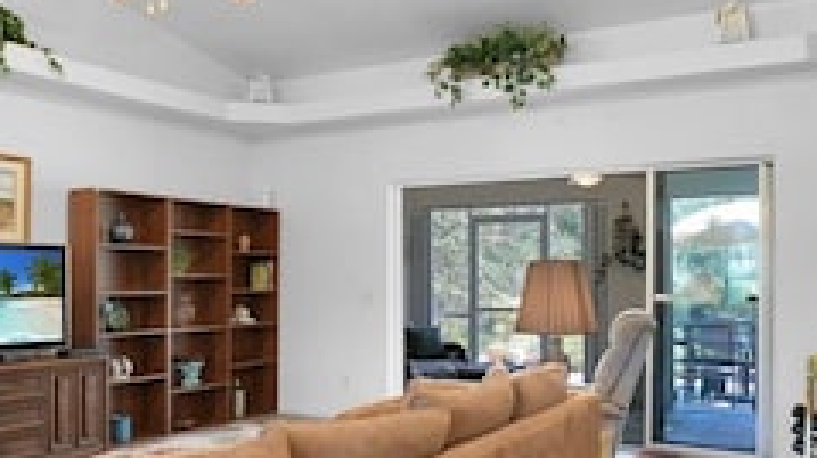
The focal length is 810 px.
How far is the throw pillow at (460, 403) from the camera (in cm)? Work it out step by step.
Edges: (406, 403), (516, 394)
Actual size ≈ 35.1 cm
Size in pixels = √((516 − 406)² + (403 − 394)²) = 110 px
Depth = focal length × actual size ÷ size in pixels = 810 × 35.1 ÷ 110 = 258.5 cm
